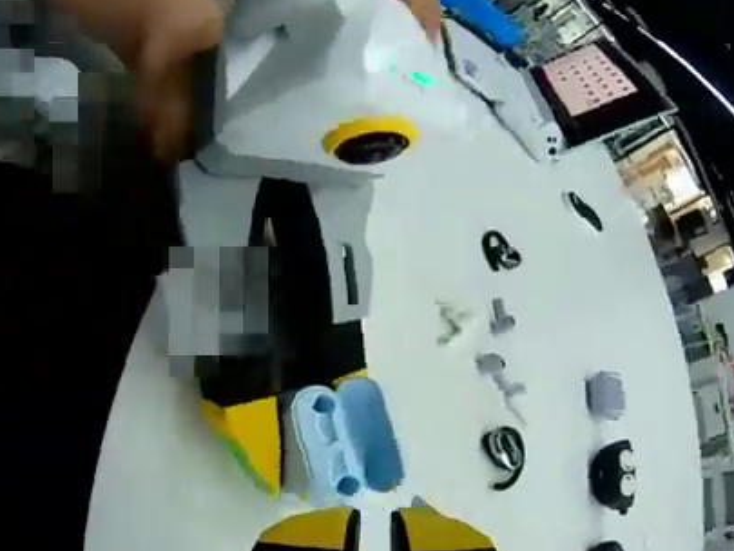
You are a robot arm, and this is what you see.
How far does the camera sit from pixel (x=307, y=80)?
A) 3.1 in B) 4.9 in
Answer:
A
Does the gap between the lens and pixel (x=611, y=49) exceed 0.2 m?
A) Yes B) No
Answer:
A
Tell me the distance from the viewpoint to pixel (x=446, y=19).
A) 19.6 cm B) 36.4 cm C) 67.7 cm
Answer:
C
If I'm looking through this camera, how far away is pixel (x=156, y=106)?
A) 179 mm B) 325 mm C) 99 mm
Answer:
C
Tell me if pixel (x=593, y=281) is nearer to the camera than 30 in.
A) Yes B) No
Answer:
A
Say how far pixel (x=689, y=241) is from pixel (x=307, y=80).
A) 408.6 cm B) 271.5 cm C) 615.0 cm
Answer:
C
